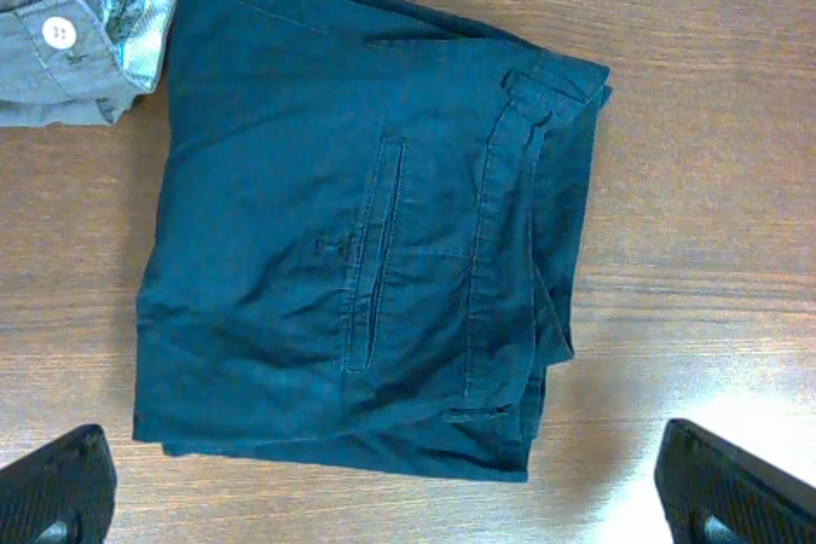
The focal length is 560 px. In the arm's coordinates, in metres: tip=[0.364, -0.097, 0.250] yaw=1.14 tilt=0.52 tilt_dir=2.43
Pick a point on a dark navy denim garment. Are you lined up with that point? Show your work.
Dark navy denim garment: at (356, 297)
Spot straight below the gripper: (324, 330)
Offset right in the picture ≈ 0.018 m
Offset up in the picture ≈ 0.019 m
Picture right, in the arm's axes = (cos(yaw), sin(yaw)) = (cos(1.14), sin(1.14)) = (0.418, 0.909)
Picture up, in the arm's axes = (-sin(yaw), cos(yaw)) = (-0.909, 0.418)
Move = offset right · picture right + offset up · picture up = 0.018 · (0.418, 0.909) + 0.019 · (-0.909, 0.418) = (-0.010, 0.024) m
Goal = tip + move = (0.364, -0.097) + (-0.010, 0.024) = (0.354, -0.073) m
Distance to move = √((-0.010)² + 0.024²) = 0.026 m
Lined up (within 0.02 m)? 0.026 ≥ 0.02, so no
